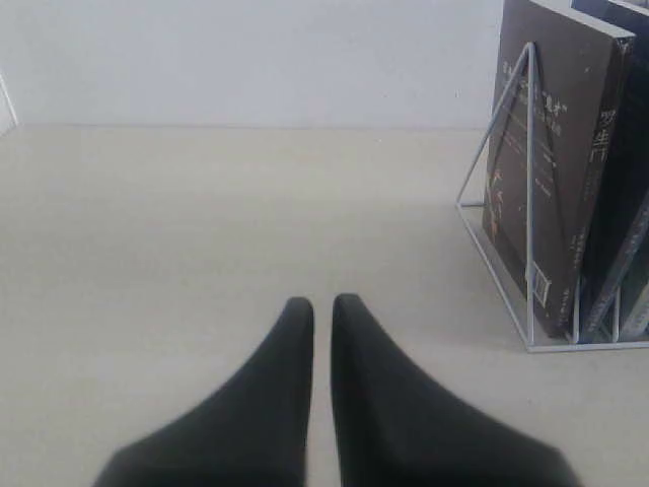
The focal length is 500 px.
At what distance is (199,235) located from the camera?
0.486 meters

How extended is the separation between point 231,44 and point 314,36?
0.347ft

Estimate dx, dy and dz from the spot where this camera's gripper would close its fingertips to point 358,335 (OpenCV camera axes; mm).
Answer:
(5, -10, -23)

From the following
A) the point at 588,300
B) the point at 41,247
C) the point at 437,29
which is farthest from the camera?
the point at 437,29

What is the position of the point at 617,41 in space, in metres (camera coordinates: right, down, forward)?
(0.151, -0.092, 0.259)

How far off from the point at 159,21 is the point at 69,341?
1.369 feet

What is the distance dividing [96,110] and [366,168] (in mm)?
389

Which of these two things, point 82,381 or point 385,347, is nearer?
point 385,347

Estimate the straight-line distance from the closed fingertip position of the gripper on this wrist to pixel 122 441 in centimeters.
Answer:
24.3

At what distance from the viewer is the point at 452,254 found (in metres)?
0.456

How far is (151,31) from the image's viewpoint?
0.632 meters

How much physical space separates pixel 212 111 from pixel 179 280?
32.4 cm

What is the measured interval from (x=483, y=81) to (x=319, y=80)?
21.0 cm

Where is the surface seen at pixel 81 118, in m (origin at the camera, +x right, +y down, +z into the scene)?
(-0.337, -0.144, 0.704)

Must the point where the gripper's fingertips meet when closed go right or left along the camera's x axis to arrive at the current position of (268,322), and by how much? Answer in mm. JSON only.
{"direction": "left", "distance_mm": 44}

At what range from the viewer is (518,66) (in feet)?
1.208

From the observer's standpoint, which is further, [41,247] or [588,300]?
[41,247]

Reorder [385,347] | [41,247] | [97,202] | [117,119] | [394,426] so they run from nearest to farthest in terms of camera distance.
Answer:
[394,426] < [385,347] < [41,247] < [97,202] < [117,119]

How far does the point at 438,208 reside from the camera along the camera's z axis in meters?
0.519

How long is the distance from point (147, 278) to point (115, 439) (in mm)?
154

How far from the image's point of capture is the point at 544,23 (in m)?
0.332

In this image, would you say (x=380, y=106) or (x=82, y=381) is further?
(x=380, y=106)

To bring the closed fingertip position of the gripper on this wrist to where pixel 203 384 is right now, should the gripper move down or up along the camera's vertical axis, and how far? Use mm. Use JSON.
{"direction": "down", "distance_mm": 79}

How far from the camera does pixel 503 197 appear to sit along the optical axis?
43.0 cm

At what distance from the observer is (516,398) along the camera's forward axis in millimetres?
327

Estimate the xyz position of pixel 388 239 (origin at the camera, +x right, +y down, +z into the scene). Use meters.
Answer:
(0.063, 0.018, 0.473)

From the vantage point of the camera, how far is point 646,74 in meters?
0.270
